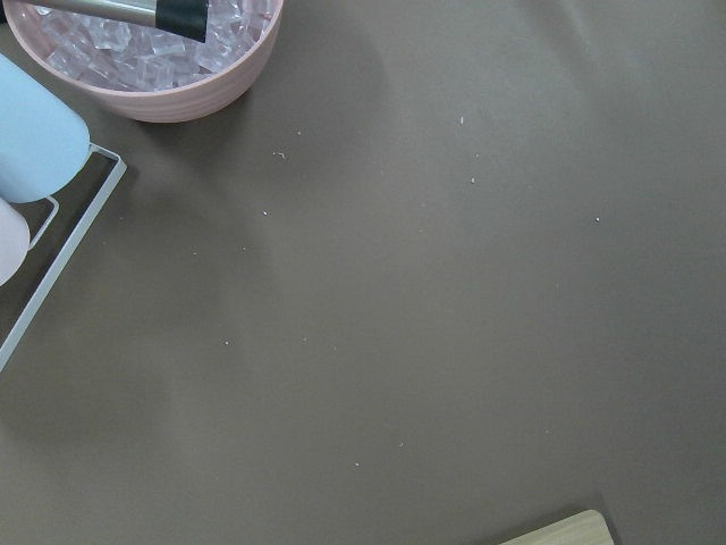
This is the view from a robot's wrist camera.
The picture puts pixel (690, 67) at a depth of 20 inches.
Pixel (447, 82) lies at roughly 19 inches from the camera.
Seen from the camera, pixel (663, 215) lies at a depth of 18 inches.
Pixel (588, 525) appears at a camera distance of 15 inches.
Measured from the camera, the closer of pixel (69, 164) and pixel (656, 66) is pixel (69, 164).
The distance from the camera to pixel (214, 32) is 17 inches.
